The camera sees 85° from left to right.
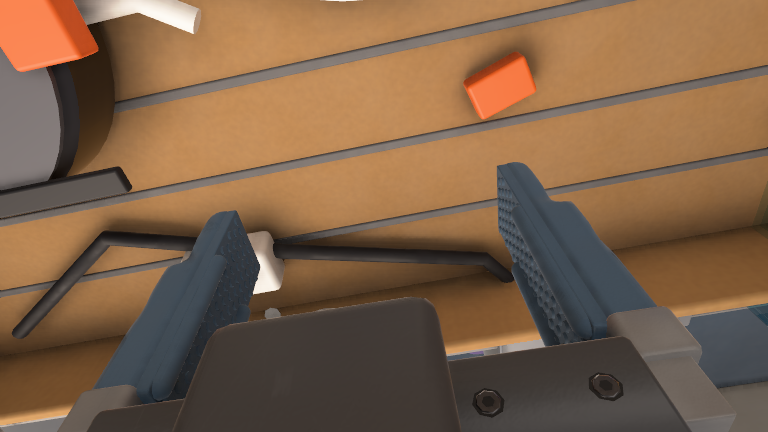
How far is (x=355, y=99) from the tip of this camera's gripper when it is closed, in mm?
192

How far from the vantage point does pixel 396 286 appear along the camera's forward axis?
0.43 metres

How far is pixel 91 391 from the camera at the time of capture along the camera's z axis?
0.297 ft

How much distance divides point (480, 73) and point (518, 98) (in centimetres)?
3.4

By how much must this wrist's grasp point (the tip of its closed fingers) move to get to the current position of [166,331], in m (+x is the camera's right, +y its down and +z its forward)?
(-0.050, 0.028, -0.053)

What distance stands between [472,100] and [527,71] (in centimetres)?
4.2

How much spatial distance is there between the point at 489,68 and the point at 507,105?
30 millimetres

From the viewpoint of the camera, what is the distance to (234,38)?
299 mm

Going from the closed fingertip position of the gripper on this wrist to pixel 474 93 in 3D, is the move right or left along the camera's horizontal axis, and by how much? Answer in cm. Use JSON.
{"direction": "right", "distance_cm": 7.1}

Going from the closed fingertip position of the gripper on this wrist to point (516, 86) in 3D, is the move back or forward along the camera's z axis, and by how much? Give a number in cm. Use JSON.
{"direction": "forward", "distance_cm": 14.7}

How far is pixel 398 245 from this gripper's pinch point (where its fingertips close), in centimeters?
24.9

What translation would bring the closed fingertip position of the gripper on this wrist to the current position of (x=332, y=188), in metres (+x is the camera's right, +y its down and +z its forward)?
(-0.040, -0.025, 0.210)

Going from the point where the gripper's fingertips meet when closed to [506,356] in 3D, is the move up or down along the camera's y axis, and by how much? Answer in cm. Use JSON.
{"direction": "down", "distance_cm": 2.3}

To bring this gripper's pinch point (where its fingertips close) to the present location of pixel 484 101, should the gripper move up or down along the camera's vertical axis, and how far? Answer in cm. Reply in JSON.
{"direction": "up", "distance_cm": 8.6}

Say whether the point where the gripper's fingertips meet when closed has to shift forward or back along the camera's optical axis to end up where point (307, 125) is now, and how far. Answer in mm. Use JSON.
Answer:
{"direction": "forward", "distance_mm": 178}

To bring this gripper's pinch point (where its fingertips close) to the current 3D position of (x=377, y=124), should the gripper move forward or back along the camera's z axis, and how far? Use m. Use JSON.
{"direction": "forward", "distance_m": 0.180}

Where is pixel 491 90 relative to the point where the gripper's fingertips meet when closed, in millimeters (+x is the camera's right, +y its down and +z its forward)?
(83, -93, 148)

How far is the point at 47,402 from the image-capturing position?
400 millimetres

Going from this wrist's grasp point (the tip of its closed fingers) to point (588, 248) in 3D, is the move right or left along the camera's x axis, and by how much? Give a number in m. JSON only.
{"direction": "right", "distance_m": 0.055}

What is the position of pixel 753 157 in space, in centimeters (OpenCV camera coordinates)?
(32.2, -5.1, 36.5)
